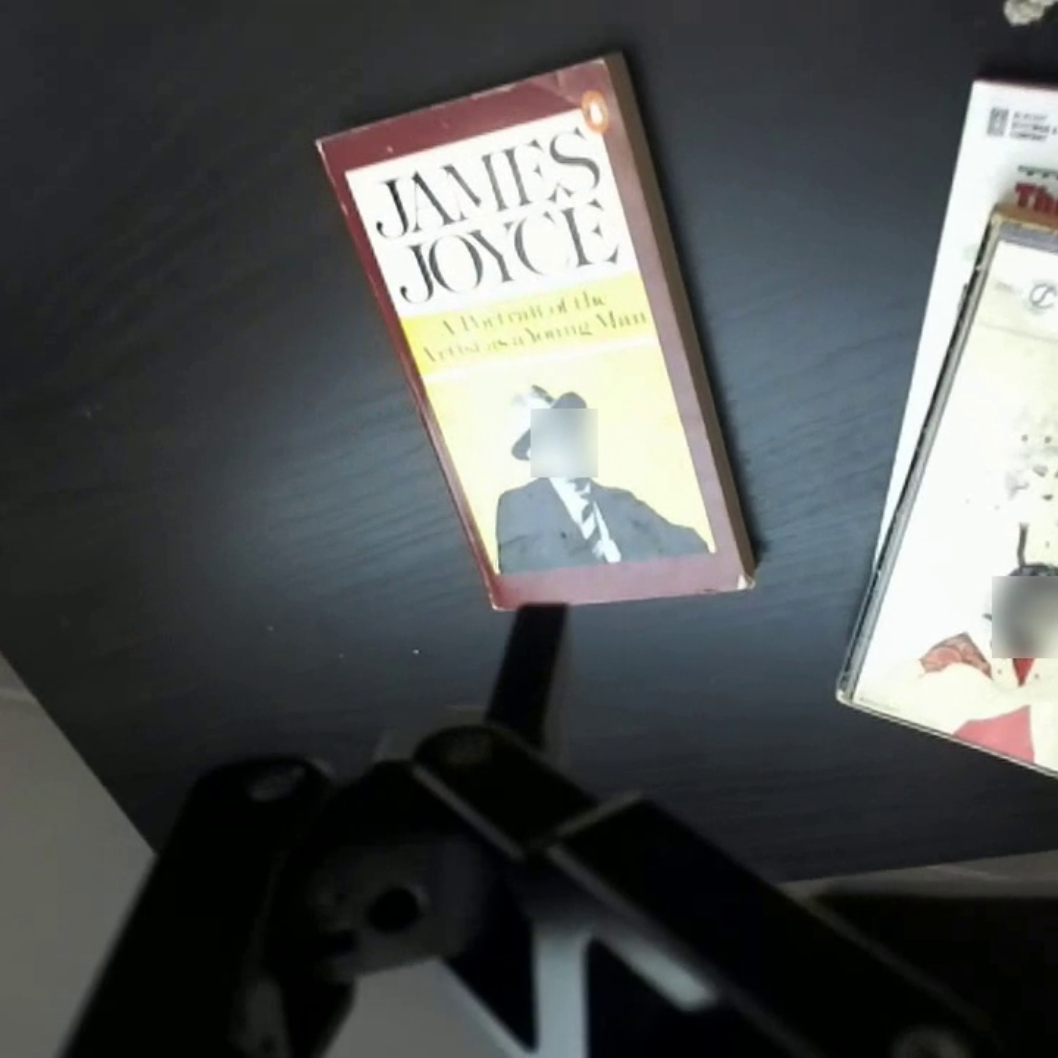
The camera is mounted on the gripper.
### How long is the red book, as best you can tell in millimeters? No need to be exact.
Around 180 millimetres long.

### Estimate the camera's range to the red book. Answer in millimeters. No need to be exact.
About 342 millimetres from the camera.

